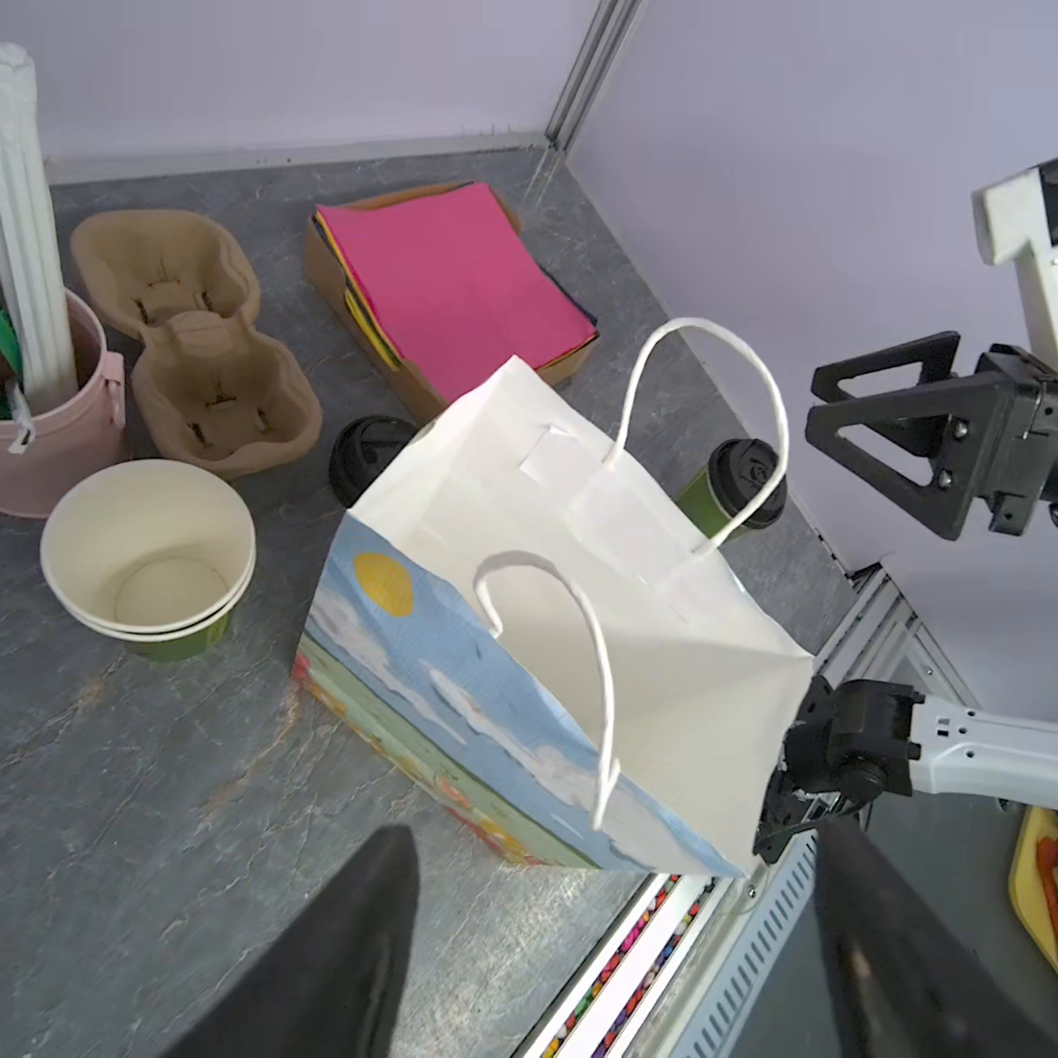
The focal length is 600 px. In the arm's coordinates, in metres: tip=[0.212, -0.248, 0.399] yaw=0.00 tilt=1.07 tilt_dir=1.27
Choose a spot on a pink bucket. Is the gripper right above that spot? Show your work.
Pink bucket: pixel (16, 482)
Where the gripper would land: (317, 887)
Offset right in the picture ~ -0.214 m
Offset up in the picture ~ 0.197 m
Picture right, in the arm's axes = (cos(yaw), sin(yaw)) = (cos(0.00), sin(0.00)) = (1.000, 0.000)
Picture up, in the arm's axes = (-sin(yaw), cos(yaw)) = (0.000, 1.000)
Move = offset right * picture right + offset up * picture up = -0.214 * (1.000, 0.000) + 0.197 * (0.000, 1.000) = (-0.214, 0.197) m
New position = tip + move = (0.212, -0.248) + (-0.214, 0.197) = (-0.002, -0.051) m
Distance to move = sqrt((-0.214)**2 + 0.197**2) = 0.291 m
Lined up (within 0.02 m)? 0.291 >= 0.02, so no
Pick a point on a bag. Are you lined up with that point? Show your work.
Bag: pixel (521, 677)
Where the gripper would land: (317, 887)
Offset right in the picture ~ 0.030 m
Offset up in the picture ~ 0.064 m
Picture right, in the arm's axes = (cos(yaw), sin(yaw)) = (cos(0.00), sin(0.00)) = (1.000, 0.000)
Picture up, in the arm's axes = (-sin(yaw), cos(yaw)) = (0.000, 1.000)
Move = offset right * picture right + offset up * picture up = 0.030 * (1.000, 0.000) + 0.064 * (0.000, 1.000) = (0.030, 0.064) m
New position = tip + move = (0.212, -0.248) + (0.030, 0.064) = (0.242, -0.184) m
Distance to move = sqrt(0.030**2 + 0.064**2) = 0.071 m
Lined up (within 0.02 m)? 0.071 >= 0.02, so no
